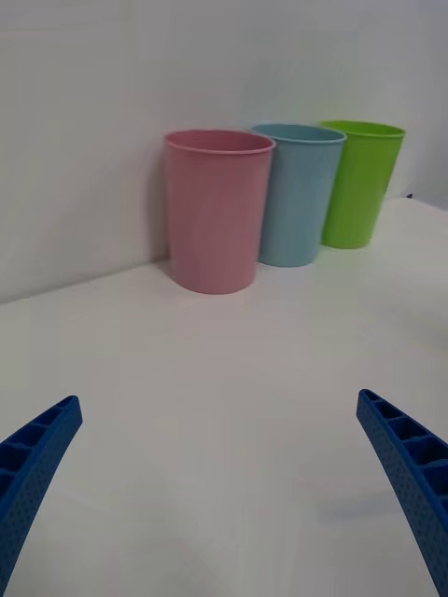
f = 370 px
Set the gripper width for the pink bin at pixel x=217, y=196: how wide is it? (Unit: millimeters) 143 millimeters.
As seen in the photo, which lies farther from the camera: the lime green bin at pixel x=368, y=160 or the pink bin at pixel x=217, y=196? The lime green bin.
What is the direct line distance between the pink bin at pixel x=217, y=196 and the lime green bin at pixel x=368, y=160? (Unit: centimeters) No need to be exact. 33 centimeters.
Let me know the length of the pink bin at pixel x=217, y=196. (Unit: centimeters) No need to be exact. 26 centimeters.
